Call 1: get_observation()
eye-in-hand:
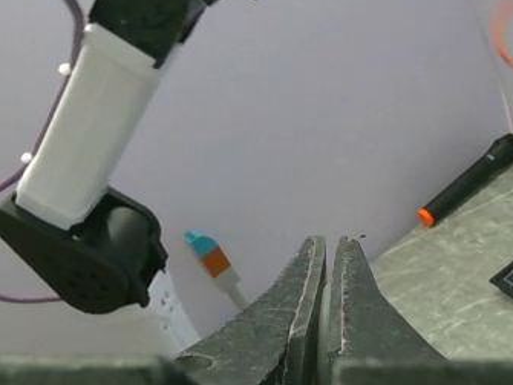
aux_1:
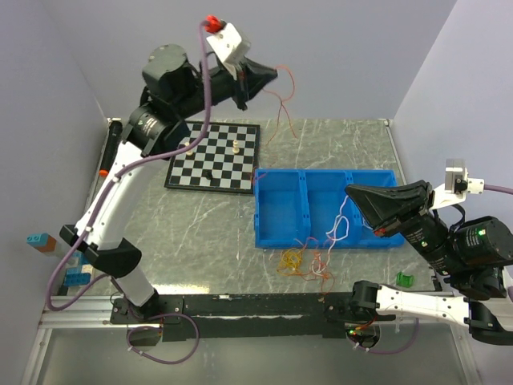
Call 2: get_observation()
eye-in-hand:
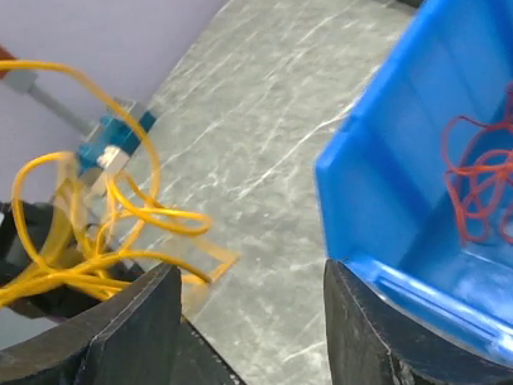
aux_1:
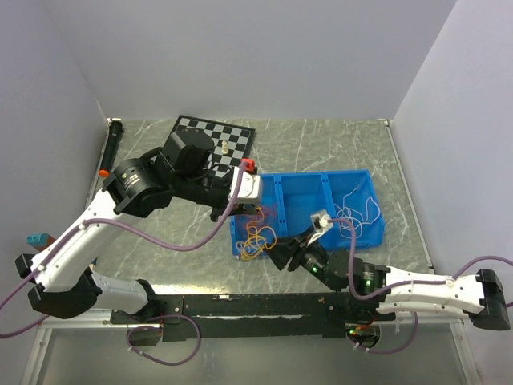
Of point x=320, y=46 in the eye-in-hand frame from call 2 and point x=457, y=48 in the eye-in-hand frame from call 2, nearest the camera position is point x=457, y=48 in the eye-in-hand frame from call 2.
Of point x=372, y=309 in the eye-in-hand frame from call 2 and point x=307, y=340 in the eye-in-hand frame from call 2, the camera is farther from point x=307, y=340 in the eye-in-hand frame from call 2.
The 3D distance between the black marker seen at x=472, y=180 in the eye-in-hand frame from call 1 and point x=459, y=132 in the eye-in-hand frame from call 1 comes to 107 millimetres.
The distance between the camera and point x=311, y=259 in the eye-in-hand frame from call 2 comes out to 395 millimetres.
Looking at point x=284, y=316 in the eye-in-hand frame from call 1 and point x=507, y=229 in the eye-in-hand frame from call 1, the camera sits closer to point x=284, y=316 in the eye-in-hand frame from call 1.
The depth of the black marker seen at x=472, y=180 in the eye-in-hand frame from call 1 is 1024 millimetres.
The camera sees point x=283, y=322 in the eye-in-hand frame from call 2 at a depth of 379 millimetres.
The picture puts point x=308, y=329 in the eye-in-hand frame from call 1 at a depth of 89 millimetres.
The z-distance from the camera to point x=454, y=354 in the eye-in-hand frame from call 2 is 79 millimetres.
